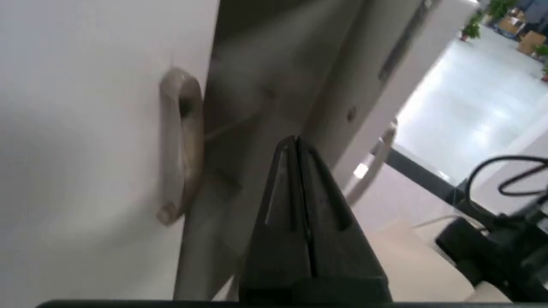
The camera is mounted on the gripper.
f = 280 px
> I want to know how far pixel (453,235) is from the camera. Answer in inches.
11.4
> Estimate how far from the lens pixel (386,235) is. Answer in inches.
11.0
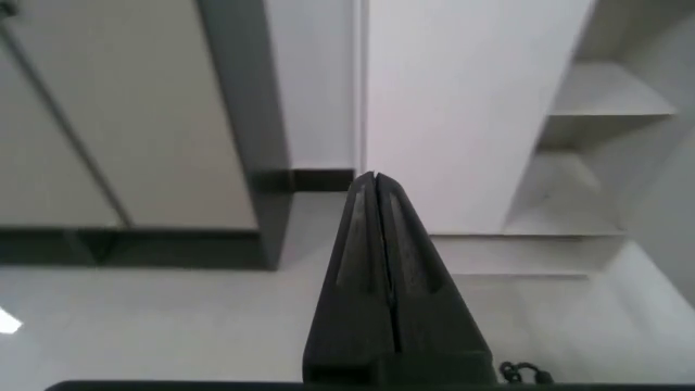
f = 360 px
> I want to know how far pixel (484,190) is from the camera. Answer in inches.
20.1
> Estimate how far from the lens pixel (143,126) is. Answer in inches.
18.1
